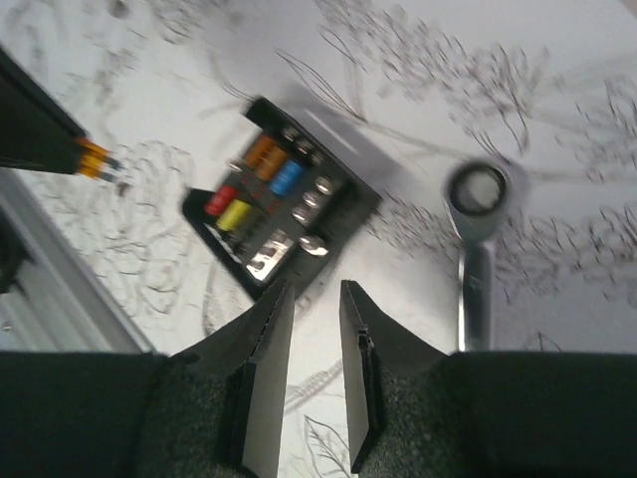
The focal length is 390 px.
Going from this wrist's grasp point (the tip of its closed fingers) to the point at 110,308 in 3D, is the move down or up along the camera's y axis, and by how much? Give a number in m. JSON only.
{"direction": "down", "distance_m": 0.036}

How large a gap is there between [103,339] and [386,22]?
1.003 ft

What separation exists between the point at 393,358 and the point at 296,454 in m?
0.189

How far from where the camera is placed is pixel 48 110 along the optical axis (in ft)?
0.493

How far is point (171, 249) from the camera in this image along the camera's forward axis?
0.282m

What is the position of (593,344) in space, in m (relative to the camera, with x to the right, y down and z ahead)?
(0.120, 0.045, 0.171)

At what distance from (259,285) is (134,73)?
0.712 feet

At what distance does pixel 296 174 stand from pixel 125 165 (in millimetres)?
178

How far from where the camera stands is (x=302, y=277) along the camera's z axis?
0.714 ft

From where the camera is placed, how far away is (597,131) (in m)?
0.174

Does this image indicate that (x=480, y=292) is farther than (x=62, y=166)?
Yes

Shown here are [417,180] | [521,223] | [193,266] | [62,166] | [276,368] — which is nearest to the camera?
[276,368]

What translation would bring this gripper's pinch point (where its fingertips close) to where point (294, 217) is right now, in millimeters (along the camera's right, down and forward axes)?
(-9, -31, 61)

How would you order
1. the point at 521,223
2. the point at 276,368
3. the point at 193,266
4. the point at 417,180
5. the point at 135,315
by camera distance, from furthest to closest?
the point at 135,315 > the point at 193,266 > the point at 417,180 > the point at 521,223 > the point at 276,368

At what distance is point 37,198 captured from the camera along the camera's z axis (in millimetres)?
359

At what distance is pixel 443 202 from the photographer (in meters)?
0.192

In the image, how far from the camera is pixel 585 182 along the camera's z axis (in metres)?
0.175

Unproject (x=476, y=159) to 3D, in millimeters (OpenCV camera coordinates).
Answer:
(74, -39, 186)

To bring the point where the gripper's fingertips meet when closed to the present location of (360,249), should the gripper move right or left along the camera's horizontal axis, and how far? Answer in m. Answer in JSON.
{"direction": "right", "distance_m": 0.028}

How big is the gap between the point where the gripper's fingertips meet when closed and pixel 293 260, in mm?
67

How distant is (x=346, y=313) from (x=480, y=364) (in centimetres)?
8.0

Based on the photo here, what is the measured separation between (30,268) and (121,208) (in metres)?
0.133

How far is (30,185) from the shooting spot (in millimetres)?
366

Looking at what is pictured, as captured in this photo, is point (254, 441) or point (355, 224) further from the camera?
point (355, 224)

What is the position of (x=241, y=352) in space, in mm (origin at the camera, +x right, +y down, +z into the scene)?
(-16, 22, 79)

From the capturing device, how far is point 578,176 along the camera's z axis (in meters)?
0.177

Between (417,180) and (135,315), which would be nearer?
(417,180)
